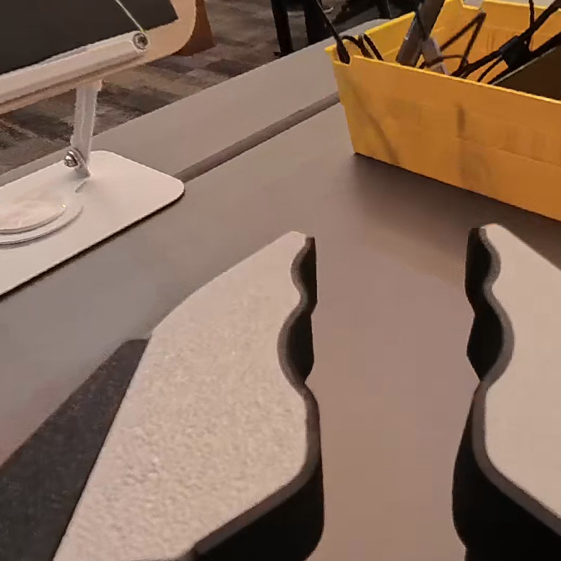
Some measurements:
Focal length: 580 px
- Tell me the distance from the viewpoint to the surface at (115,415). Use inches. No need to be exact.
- ~3 inches
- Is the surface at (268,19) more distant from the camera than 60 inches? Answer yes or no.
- yes
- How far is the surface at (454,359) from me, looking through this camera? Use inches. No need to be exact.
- ~13 inches
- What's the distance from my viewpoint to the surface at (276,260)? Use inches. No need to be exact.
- ~5 inches
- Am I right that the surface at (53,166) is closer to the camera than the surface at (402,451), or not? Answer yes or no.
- no
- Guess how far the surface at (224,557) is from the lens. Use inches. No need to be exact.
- ~3 inches
